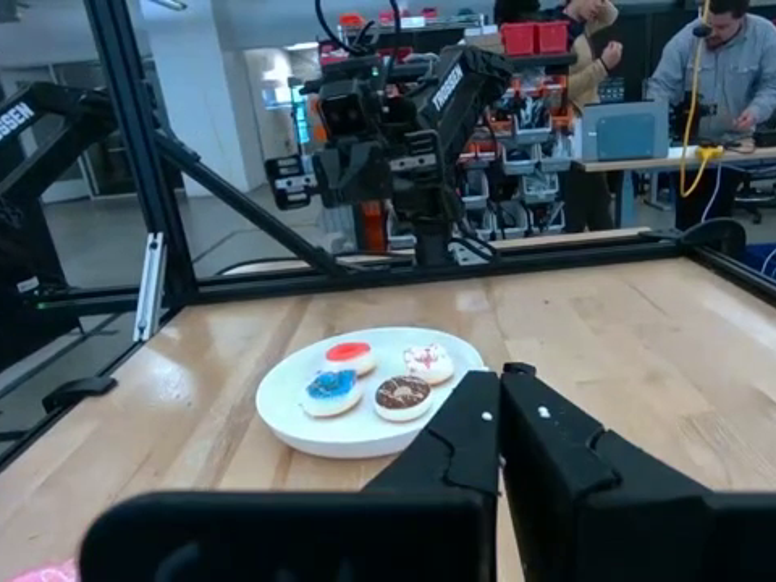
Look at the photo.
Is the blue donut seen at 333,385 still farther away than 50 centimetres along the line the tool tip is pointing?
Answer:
nope
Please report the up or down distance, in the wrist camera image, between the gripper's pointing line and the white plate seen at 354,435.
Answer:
19.0 centimetres down
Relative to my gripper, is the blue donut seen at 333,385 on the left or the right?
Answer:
left
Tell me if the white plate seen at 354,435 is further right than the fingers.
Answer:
nope
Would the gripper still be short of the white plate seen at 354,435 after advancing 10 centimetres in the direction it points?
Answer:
yep
